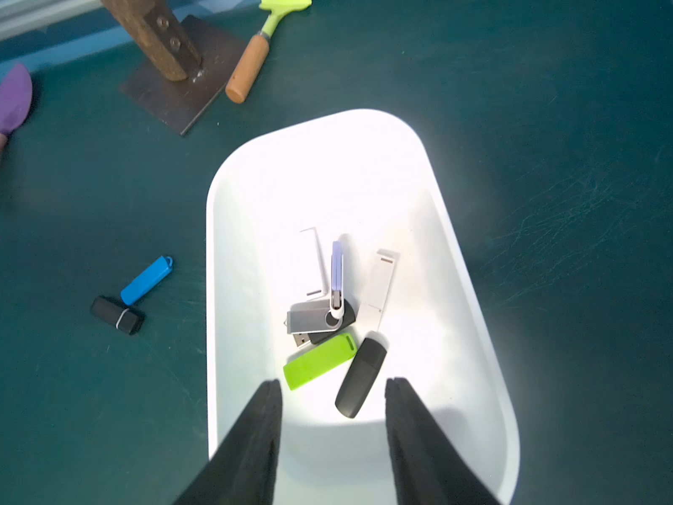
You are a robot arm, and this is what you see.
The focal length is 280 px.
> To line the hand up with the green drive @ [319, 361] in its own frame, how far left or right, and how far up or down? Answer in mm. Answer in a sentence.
It's 6 mm left and 91 mm down in the gripper's frame.
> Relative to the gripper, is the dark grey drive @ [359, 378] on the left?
no
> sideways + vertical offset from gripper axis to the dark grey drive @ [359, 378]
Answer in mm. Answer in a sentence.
Go 26 mm right and 94 mm down.
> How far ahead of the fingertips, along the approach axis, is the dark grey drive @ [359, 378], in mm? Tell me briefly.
Approximately 89 mm.
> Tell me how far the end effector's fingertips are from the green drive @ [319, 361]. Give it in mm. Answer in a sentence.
The gap is 135 mm.
